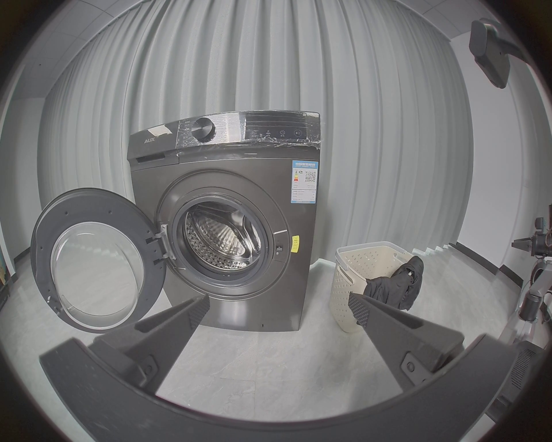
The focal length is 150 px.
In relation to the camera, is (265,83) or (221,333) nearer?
(221,333)

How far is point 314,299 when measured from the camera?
0.799 meters

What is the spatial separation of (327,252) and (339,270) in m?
0.544

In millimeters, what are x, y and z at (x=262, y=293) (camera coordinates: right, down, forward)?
(-45, 258, 500)

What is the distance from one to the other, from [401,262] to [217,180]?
2.972ft

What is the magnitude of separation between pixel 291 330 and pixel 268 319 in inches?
5.61

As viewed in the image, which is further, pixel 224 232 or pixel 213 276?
pixel 224 232

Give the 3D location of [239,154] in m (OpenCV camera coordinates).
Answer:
(-0.090, -0.165, 0.350)

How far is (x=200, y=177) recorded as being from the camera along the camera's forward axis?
0.377m

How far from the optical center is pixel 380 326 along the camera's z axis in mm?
61

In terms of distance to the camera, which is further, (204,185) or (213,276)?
(213,276)

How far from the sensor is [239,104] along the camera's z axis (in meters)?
0.767

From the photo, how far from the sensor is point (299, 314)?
543mm

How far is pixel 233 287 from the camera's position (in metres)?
0.498

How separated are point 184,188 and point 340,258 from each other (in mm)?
633

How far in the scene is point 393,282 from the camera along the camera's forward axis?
0.449m

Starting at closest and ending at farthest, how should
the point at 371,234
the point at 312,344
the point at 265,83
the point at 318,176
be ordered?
the point at 318,176
the point at 312,344
the point at 265,83
the point at 371,234

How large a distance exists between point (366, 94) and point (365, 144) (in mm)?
360

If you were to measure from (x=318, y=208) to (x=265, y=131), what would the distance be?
0.696 m

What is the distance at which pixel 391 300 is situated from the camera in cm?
43.9

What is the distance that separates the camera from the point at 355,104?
72.4 cm

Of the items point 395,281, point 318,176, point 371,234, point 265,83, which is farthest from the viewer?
point 371,234

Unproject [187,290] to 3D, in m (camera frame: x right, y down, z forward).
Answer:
(-0.348, 0.278, 0.507)
